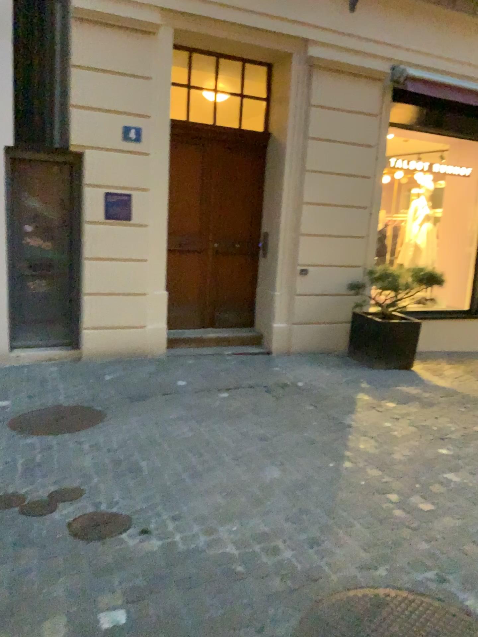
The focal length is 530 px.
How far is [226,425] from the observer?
3.99 metres

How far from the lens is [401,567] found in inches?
87.5

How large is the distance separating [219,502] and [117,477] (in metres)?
0.65

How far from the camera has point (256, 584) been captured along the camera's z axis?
6.84ft

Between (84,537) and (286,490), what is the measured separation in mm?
1095

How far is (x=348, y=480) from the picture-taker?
3.10m

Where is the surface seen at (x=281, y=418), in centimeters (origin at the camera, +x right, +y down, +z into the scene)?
(34, 84, 421)

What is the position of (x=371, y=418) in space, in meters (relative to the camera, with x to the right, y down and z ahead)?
(1.08, 0.87, 4.33)

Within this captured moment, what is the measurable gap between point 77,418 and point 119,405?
0.42 metres

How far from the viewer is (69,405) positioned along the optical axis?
14.3 ft

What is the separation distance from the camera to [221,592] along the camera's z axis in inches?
80.0

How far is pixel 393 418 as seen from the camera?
4363 mm

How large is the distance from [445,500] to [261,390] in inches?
90.3

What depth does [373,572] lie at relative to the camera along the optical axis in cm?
218

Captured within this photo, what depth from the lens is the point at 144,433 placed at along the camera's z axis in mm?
3773

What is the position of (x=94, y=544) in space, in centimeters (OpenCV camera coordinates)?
(-63, 102, 233)
